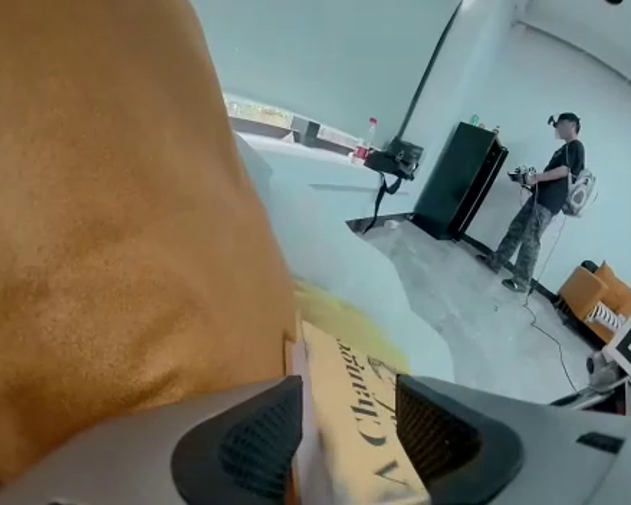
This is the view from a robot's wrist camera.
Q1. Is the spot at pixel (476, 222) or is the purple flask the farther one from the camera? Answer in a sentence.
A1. I'd need a view that shows the purple flask, and this one doesn't.

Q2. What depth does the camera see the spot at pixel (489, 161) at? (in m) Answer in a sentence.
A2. The spot at pixel (489, 161) is at a depth of 1.42 metres.

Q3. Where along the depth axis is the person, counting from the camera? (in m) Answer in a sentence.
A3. The camera depth at the person is 1.14 metres.

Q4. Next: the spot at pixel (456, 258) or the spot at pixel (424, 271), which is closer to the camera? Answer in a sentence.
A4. Measured from the camera, the closer of the spot at pixel (456, 258) and the spot at pixel (424, 271) is the spot at pixel (424, 271).

